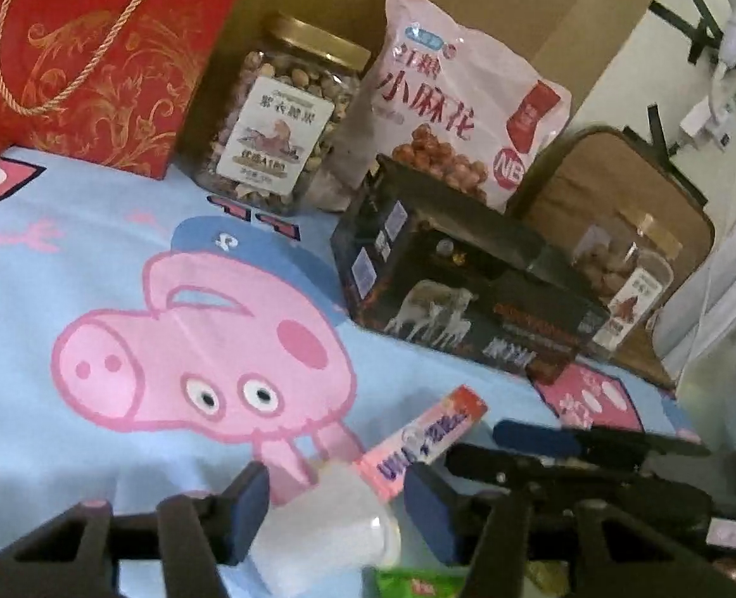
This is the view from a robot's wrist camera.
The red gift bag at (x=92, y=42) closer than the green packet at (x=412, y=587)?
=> no
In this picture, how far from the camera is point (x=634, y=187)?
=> approx. 54.0 cm
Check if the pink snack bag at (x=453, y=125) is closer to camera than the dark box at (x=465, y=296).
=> no
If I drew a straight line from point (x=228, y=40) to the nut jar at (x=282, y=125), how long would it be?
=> approx. 13.7 cm
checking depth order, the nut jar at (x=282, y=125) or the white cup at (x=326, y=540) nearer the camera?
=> the white cup
